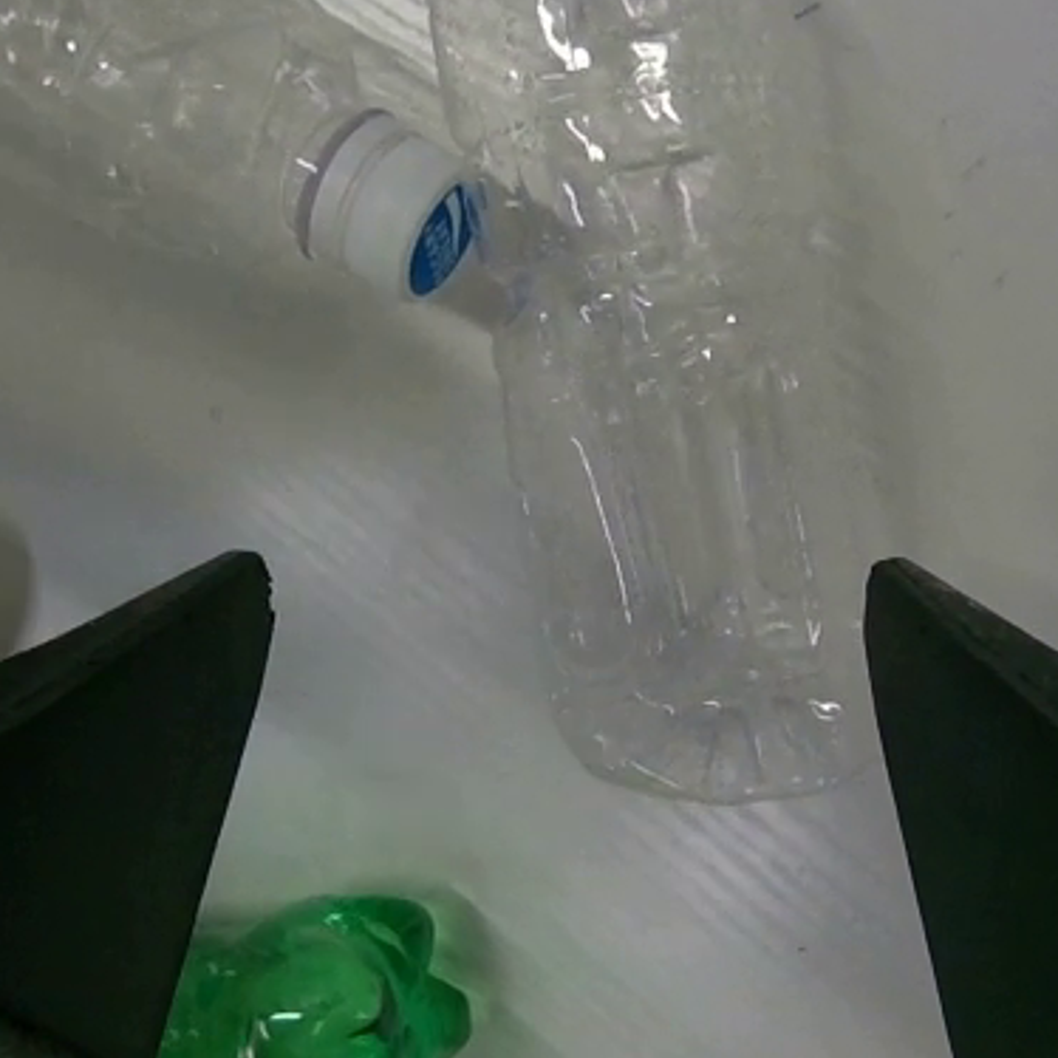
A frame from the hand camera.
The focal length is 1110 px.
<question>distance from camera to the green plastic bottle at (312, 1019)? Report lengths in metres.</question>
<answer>Approximately 0.227 metres</answer>
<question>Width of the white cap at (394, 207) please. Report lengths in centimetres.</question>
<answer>Approximately 3.1 centimetres</answer>
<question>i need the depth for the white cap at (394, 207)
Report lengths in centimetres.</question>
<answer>Approximately 20.5 centimetres</answer>
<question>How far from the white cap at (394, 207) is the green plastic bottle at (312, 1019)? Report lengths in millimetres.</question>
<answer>Approximately 165 millimetres</answer>
